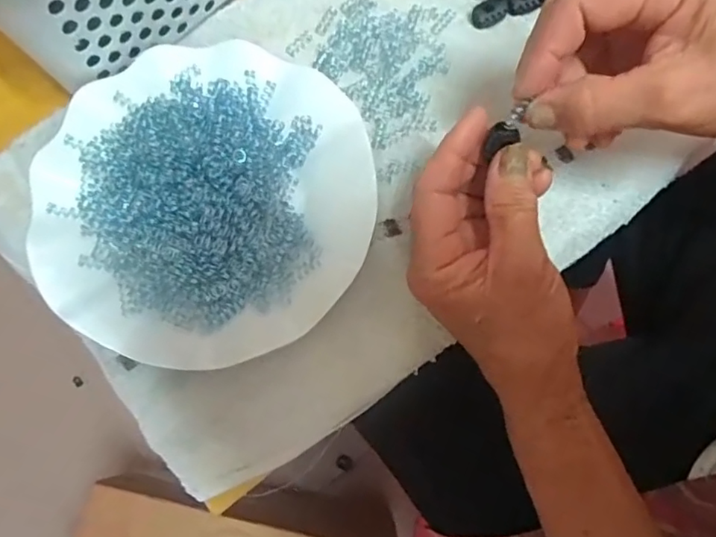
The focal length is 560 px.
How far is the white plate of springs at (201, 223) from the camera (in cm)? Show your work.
Edges: (30, 199), (376, 199)
Physical size ≈ 19.4 cm
Size in pixels = 376 - 30 = 346 px
Depth = focal length × physical size / size in pixels = 560 × 19.4 / 346 = 31.4 cm
